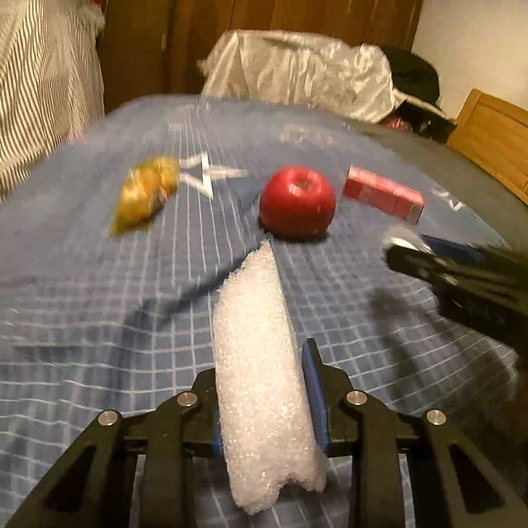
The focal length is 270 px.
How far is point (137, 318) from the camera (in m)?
0.166
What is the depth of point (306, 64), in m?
1.061
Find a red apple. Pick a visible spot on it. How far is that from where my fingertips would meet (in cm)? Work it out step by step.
Where the fingertips would meet: pixel (273, 356), depth ≈ 13.1 cm
Red apple: pixel (297, 199), depth ≈ 25.1 cm
Forward = object depth − fingertip depth = 25.1 − 13.1 = 12.0 cm
Right of the fingertips ≈ 2.4 cm
Down from the fingertips ≈ -12.1 cm
Distance = √(forward² + right² + down²) = √(12.0² + 2.4² + (-12.1)²) = 17.2 cm
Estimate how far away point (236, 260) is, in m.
0.231
